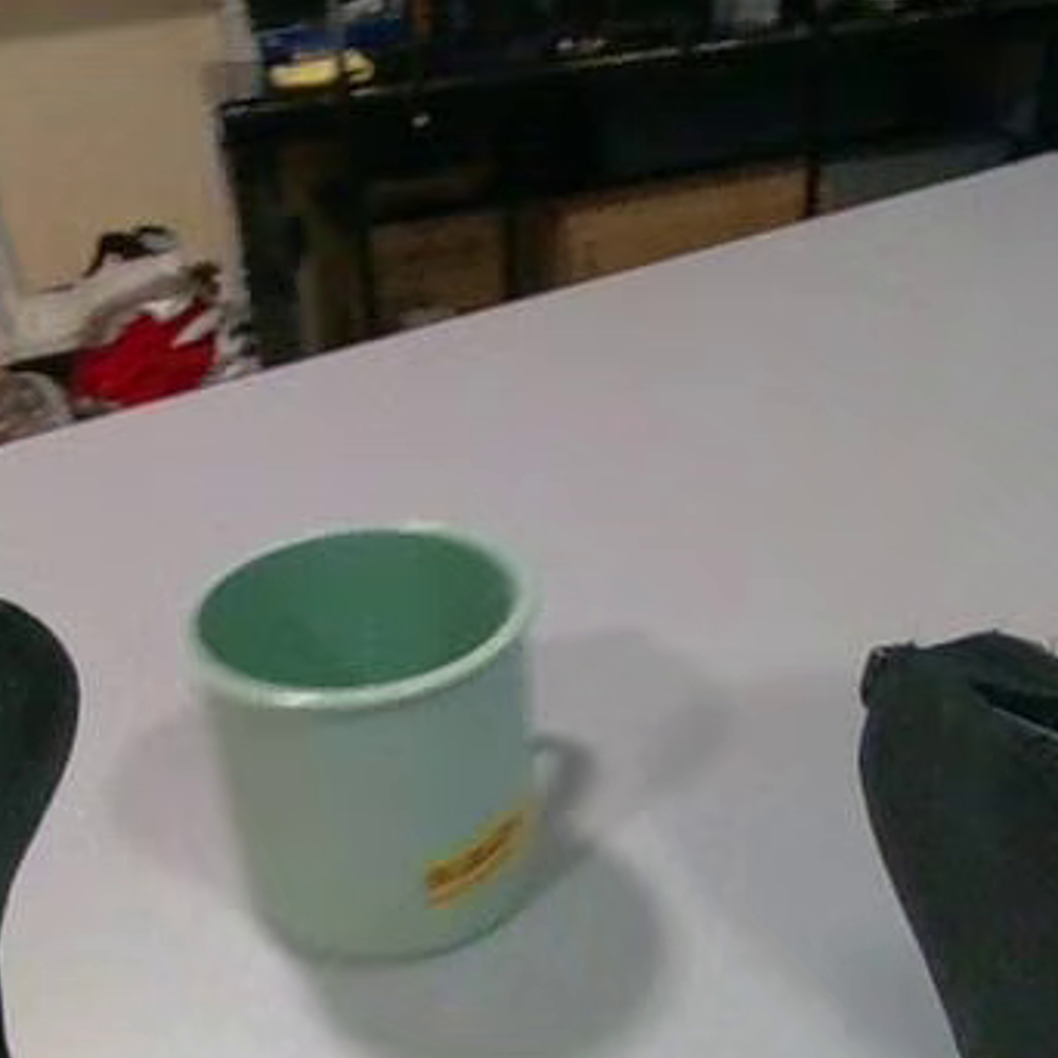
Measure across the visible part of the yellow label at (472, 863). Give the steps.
Physical size: about 3.2 cm
Opposite edges: (430, 895), (535, 818)
Size in the image = sqrt((535 - 430)^2 + (895 - 818)^2) = 130 px
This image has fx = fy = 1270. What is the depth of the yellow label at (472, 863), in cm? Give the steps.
Depth = focal length * physical size / size in the image = 1270 * 3.2 / 130 = 31.3 cm
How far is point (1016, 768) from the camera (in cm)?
7.9
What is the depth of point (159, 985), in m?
0.308
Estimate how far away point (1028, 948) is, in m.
0.079
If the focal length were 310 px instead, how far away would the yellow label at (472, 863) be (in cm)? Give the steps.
Depth = focal length * physical size / size in the image = 310 * 3.2 / 130 = 7.6 cm
